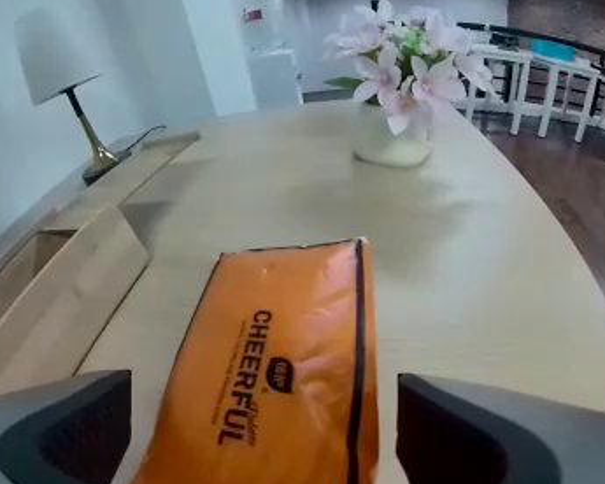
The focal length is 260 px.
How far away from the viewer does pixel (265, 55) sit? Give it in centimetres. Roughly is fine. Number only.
137

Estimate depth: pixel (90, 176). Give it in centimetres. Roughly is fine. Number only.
47

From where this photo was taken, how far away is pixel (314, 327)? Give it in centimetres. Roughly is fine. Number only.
10

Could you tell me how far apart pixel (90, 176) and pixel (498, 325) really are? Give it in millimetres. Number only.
711

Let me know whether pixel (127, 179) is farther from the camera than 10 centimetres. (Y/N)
Y

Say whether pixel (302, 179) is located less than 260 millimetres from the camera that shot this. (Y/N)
N

